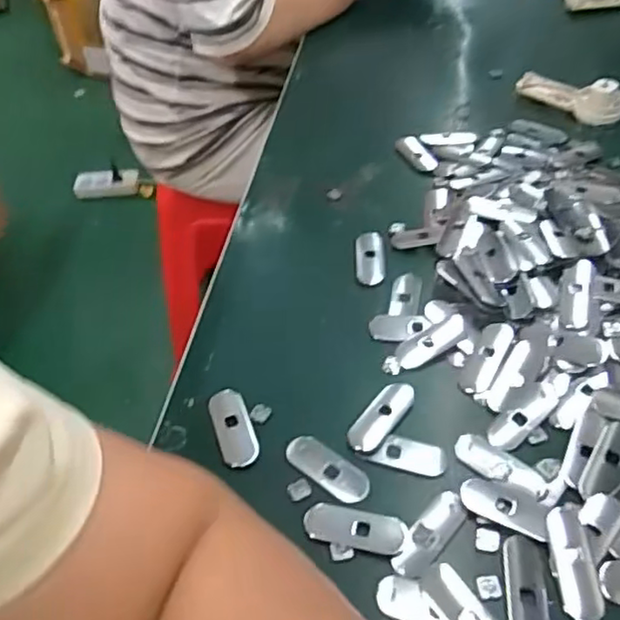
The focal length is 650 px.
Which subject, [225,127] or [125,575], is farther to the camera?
[225,127]

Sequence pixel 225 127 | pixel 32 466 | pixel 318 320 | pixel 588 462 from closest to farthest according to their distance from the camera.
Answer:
pixel 32 466 → pixel 588 462 → pixel 318 320 → pixel 225 127

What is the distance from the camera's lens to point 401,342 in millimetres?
407

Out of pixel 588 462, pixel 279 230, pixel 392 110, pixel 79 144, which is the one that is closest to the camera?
pixel 588 462

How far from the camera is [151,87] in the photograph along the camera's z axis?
0.854 metres

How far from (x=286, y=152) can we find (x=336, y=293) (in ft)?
0.596

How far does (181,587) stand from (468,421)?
20.3 centimetres

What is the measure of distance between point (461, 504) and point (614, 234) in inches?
8.60

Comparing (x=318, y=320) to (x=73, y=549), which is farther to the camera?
(x=318, y=320)

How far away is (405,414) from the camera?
0.374 meters

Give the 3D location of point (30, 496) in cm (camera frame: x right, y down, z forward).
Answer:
(-8.0, 5.3, 18.7)

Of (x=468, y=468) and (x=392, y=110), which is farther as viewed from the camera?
(x=392, y=110)

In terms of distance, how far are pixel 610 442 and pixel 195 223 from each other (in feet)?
2.584

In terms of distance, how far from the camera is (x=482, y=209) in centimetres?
46.9

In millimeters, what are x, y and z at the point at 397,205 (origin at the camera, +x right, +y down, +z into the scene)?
(67, -80, 497)

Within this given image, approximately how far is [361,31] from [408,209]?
1.051ft

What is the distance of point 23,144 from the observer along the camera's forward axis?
1.835 m

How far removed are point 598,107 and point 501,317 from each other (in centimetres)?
25.7

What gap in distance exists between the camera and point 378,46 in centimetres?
68.6

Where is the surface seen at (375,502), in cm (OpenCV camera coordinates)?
(3.4, 9.9, 33.7)

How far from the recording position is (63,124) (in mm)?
1894

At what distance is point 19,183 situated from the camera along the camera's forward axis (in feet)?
5.706

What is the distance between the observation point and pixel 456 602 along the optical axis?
0.301m
